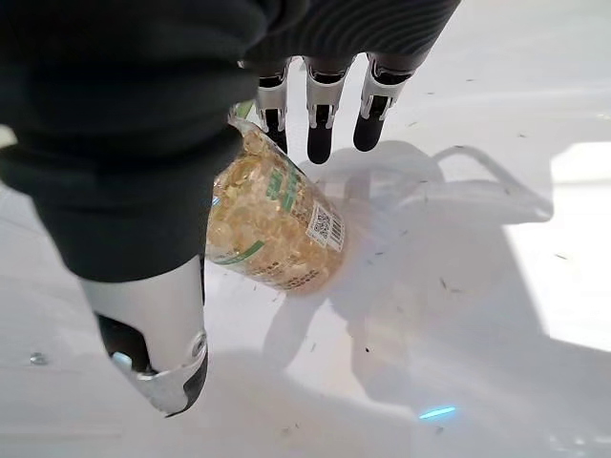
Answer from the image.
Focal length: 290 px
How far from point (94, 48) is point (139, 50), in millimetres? My estimate is 6 mm.
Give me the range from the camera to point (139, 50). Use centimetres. The depth is 4.2 cm.
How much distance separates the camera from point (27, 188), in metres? Estimated at 0.051 m.
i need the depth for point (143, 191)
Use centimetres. Around 5.3 cm.
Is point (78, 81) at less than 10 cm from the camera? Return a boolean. True
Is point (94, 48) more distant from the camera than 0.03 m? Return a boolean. True
